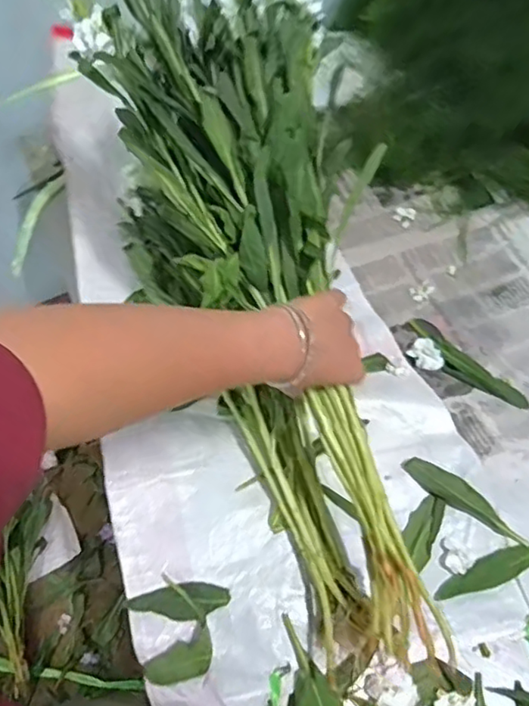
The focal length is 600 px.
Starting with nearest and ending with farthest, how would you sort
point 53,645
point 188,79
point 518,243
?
point 188,79, point 518,243, point 53,645

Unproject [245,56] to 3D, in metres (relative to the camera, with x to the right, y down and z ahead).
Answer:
(-0.018, -0.264, 0.554)

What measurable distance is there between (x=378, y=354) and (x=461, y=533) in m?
0.236

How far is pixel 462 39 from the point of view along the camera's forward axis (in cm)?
90.4

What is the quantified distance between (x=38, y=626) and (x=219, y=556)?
0.915 metres

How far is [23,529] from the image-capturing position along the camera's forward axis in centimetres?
136.9

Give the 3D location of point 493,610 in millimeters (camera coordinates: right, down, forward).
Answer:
(229, 258, 605)

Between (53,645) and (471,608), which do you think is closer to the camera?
(471,608)

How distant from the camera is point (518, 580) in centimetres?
62.7

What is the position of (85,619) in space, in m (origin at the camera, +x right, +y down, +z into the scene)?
(-0.404, 0.601, 1.313)

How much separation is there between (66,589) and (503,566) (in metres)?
1.059

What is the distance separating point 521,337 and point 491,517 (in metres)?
0.253

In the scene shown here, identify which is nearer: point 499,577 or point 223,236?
point 223,236

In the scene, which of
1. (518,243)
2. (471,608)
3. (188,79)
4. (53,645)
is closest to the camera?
(188,79)

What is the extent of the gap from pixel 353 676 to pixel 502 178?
2.300 ft

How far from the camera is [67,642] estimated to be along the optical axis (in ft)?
4.224

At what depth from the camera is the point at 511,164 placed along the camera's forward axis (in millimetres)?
897

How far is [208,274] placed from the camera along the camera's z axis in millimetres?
536

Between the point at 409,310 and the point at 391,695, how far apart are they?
1.503 ft

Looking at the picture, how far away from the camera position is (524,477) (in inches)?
26.86

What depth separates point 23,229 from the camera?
0.917 m

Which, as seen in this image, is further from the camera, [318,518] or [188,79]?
[318,518]

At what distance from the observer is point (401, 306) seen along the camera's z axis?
814 millimetres
